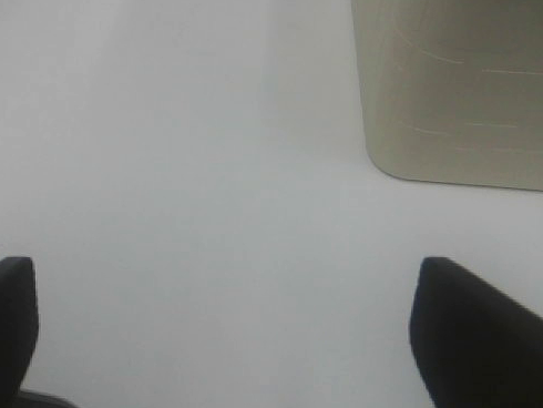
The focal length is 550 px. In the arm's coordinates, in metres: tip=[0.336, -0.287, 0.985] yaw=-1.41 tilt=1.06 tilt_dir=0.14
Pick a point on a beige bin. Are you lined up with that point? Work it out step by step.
Beige bin: pixel (469, 71)
Spot straight below the gripper: below the picture
Gap right in the picture ~ 0.159 m
Gap up in the picture ~ 0.204 m
Picture right, in the arm's axes = (cos(yaw), sin(yaw)) = (cos(-1.41), sin(-1.41)) = (0.160, -0.987)
Picture up, in the arm's axes = (-sin(yaw), cos(yaw)) = (0.987, 0.160)
Move = gap right * picture right + gap up * picture up = 0.159 * (0.160, -0.987) + 0.204 * (0.987, 0.160) = (0.227, -0.124) m
New position = tip + move = (0.336, -0.287) + (0.227, -0.124) = (0.563, -0.411) m
Length of the move = sqrt(0.227**2 + (-0.124)**2) = 0.259 m
Lined up (within 0.02 m)? 0.259 >= 0.02, so no
